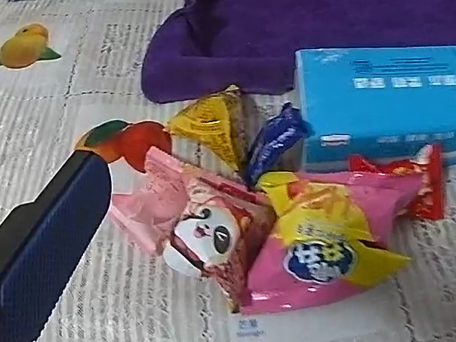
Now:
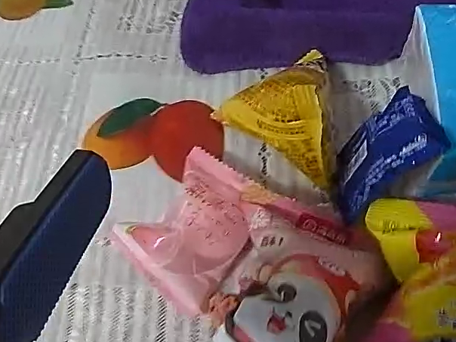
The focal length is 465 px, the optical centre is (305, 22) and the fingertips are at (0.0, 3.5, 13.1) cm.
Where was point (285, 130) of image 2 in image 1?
[208, 128]
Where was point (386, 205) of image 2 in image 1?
[273, 174]
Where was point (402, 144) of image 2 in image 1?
[280, 133]
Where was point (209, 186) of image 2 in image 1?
[161, 169]
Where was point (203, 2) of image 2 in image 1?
[156, 54]
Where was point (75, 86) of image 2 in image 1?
[66, 114]
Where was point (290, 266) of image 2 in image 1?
[209, 203]
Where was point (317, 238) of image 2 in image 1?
[231, 197]
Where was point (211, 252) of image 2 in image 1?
[162, 212]
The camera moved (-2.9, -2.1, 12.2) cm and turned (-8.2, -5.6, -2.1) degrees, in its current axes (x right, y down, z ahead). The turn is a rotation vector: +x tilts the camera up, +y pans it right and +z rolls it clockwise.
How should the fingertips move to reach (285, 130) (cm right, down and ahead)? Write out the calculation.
Match in image 1: (208, 128)
Lens distortion: small
Without the rotation = (208, 128) rotated by (8.2, 5.6, 2.1) degrees = (254, 56)
Shift in y = 56 - 130 = -74 px
Pixels from centre = 56 - 22 = 34 px
Depth = (focal length * move down - pixels from centre * move ahead) / shift = (465 * (-2.1) - 34 * 12.2) / (-74) = (-976.5 - 414.8) / (-74) = -1391.3 / (-74) = 18.8 cm
Right of the camera = (x - centre x) * depth / focal length = (285 - 305) * 18.8 / 465 = -0.8 cm
Down from the camera = (y - centre y) * depth / focal length = (130 - 22) * 18.8 / 465 = 4.4 cm
From the fingertips = (right, down, depth) - fingertips = (-0.8, 4.4, 18.8) - (0.0, 3.5, 13.1) = (-0.8, 0.9, 5.7) cm
Is that point where the fingertips would close? no
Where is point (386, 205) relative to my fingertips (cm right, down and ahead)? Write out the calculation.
Match in image 1: (273, 174)
Lens distortion: large, but it has little effect on this depth
Without the rotation = (273, 174) rotated by (8.2, 5.6, 2.1) degrees = (315, 102)
Shift in y = 102 - 205 = -103 px
Pixels from centre = 102 - 22 = 80 px
Depth = (focal length * move down - pixels from centre * move ahead) / shift = (465 * (-2.1) - 80 * 12.2) / (-103) = (-976.5 - 976) / (-103) = -1952.5 / (-103) = 19.0 cm
Right of the camera ~ 3.5 cm
Down from the camera ~ 8.0 cm
From the fingertips = (right, down, depth) - fingertips = (3.5, 8.0, 19.0) - (0.0, 3.5, 13.1) = (3.5, 4.5, 5.9) cm
Is that point where the fingertips would close? no
